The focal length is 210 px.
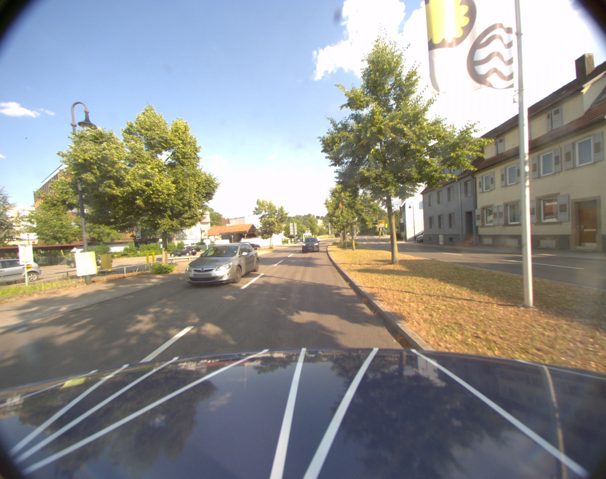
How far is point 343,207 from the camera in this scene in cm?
1928

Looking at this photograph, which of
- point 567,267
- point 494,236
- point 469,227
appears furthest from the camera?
point 469,227

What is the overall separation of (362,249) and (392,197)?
16.0 metres

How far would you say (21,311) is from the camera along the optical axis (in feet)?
18.4

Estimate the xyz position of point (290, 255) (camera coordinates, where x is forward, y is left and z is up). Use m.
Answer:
(20.60, 1.35, -1.34)

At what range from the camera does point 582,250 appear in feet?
39.8

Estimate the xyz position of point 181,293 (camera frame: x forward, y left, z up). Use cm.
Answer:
(702, 405, -171)

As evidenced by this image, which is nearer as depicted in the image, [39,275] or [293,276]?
[293,276]

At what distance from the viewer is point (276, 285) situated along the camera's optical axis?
25.3 feet

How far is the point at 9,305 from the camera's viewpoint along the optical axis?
612 cm

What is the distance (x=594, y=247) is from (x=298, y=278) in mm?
16246

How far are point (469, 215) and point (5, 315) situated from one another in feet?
96.5

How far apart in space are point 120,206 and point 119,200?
0.36 m

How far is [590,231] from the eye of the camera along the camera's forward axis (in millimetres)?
12000

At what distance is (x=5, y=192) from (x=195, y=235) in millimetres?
37160

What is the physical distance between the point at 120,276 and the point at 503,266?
63.5ft

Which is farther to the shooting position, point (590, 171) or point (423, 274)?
point (590, 171)

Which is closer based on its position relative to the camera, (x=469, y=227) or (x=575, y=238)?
(x=575, y=238)

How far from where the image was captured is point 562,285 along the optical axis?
5980 mm

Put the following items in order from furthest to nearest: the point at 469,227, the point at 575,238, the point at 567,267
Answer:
the point at 469,227, the point at 575,238, the point at 567,267

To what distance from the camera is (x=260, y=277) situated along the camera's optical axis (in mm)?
9515

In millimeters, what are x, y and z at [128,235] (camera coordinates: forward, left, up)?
(51520, 42435, 1532)

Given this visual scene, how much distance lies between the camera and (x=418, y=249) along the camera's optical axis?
847 inches
